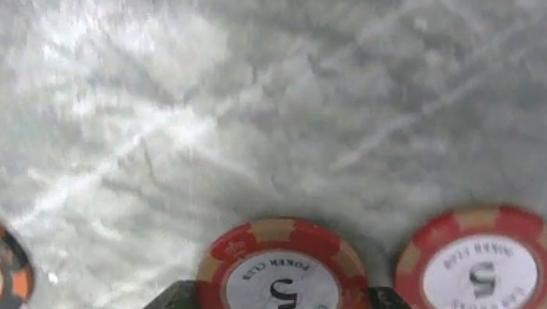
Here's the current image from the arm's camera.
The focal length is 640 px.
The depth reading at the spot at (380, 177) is 0.135 meters.
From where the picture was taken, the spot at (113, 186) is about 0.143 meters away.
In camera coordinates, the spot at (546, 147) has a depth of 0.127 meters.
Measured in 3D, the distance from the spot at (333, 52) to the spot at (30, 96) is 0.062 meters.
